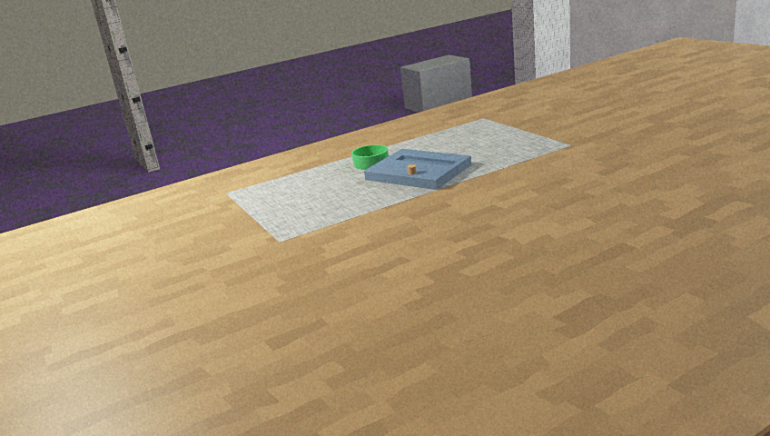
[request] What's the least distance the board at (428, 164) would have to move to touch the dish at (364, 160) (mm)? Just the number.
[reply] 4
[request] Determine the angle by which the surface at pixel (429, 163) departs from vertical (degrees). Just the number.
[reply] 85
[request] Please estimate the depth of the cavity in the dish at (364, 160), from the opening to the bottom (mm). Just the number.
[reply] 15
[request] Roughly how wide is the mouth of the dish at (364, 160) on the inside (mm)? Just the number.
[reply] 47
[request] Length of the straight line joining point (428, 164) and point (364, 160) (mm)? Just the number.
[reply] 97
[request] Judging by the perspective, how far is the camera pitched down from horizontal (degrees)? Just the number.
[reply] 24
